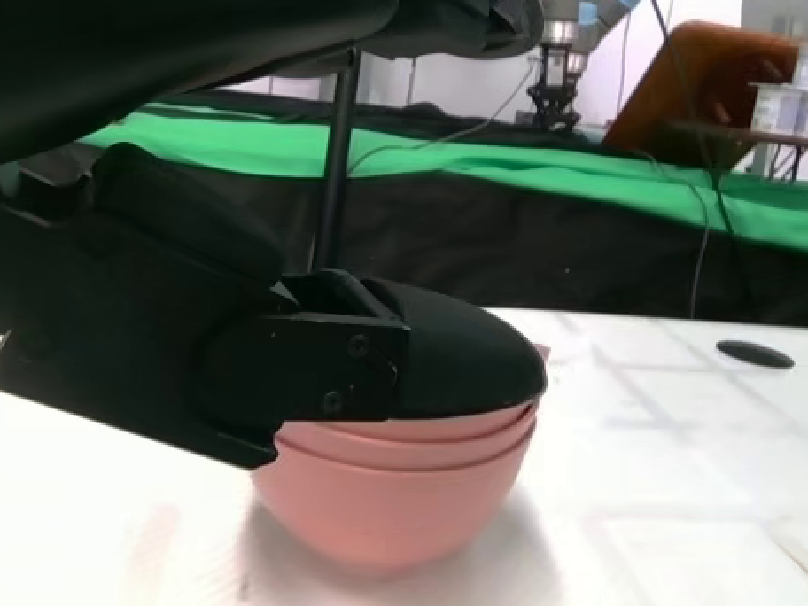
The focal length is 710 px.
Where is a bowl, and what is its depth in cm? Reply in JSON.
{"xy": [376, 521], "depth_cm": 23.2}
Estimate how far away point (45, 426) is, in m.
0.336
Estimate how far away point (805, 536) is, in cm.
31.7
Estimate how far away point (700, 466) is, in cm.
37.1
